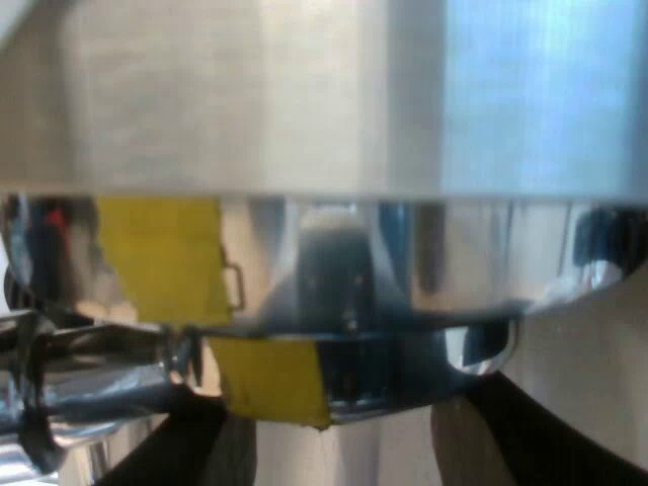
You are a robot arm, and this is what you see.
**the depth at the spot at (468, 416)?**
I'd estimate 9.4 centimeters.

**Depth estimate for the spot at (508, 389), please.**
Close to 9.4 centimeters.

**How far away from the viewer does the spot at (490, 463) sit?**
8.5 centimeters or so.

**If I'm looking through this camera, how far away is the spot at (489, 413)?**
Roughly 8.8 centimeters.

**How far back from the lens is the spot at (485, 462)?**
The camera is 8.8 centimeters from the spot at (485, 462).

